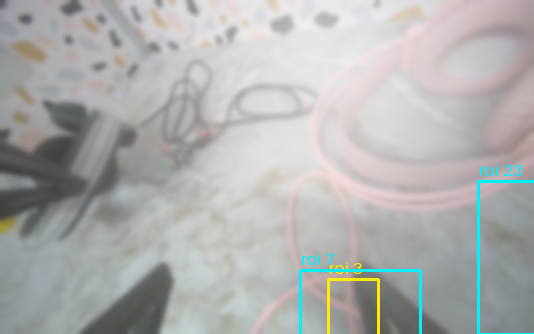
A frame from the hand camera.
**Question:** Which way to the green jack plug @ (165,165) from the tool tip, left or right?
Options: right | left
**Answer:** left

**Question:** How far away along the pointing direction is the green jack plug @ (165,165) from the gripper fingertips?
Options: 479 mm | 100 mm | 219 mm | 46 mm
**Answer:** 219 mm

